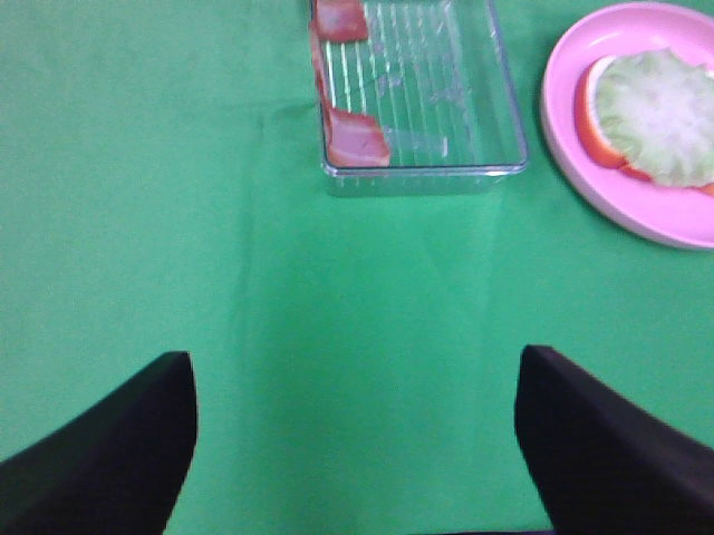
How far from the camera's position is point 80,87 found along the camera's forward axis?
38.3 centimetres

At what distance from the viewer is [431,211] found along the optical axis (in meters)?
0.386

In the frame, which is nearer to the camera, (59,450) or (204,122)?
(59,450)

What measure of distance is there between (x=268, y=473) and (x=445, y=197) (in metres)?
0.213

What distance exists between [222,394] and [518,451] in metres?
0.183

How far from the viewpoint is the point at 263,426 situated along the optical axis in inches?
12.77

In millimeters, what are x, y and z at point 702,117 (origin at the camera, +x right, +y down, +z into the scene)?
(258, -93, 412)

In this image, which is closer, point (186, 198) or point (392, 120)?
point (186, 198)

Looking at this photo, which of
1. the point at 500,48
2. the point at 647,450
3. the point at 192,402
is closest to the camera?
the point at 647,450

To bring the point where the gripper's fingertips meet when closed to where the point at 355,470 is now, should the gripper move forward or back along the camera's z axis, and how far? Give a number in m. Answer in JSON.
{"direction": "forward", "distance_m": 0.203}

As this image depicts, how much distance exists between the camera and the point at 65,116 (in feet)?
1.228

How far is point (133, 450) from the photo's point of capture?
89 millimetres

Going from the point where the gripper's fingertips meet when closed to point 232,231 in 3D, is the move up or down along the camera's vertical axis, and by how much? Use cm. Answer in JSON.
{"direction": "up", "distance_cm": 3.9}

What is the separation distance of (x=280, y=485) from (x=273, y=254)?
13.8 centimetres

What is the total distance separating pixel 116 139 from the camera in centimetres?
37.3

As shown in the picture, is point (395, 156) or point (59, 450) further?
point (395, 156)

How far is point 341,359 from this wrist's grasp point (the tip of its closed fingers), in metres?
0.226

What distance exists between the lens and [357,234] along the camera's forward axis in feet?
1.223

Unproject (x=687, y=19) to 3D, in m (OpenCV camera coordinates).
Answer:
(0.267, -0.179, 0.445)

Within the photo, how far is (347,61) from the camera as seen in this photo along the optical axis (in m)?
0.422

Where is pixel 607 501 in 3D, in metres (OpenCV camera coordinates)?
(0.038, 0.039, 0.085)

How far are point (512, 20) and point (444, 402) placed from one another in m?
0.315

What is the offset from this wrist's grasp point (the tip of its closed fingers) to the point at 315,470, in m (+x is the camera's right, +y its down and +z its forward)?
(-0.023, 0.100, 0.200)

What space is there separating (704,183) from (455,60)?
203mm

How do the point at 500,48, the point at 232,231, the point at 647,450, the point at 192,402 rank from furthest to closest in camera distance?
the point at 500,48 > the point at 232,231 > the point at 192,402 > the point at 647,450

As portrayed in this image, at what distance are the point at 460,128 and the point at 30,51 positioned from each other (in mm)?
310

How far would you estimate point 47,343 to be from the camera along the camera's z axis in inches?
12.74
